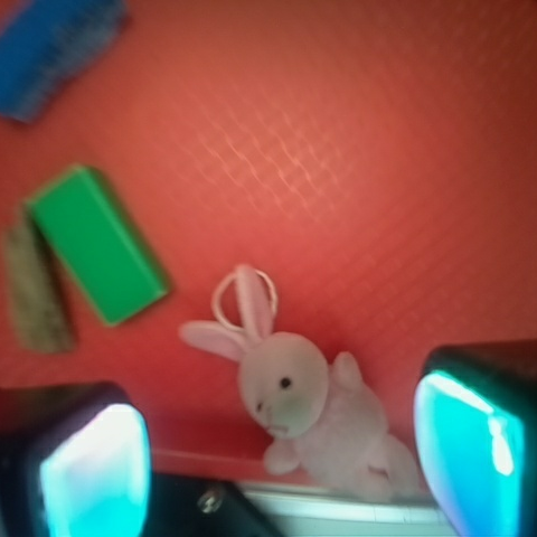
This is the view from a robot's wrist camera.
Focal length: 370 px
Which side of the green block at (77, 213), left or right in the image, would need padding to protect it from a sideways knock against the pink bunny?
right
Which side, right or left, should the arm veer to deliberately nudge the red tray at (403, 157)?
right
To slide the blue sponge away from the centre of the photo, which side of it should I push, left or right?
right
Which way would a fan aimed from the blue sponge at the pink bunny push the air, left or right as seen by the camera?
right
Tapping the green block at (77, 213) on its right edge sends it which way, toward the centre or away from the centre of the image?
away from the centre
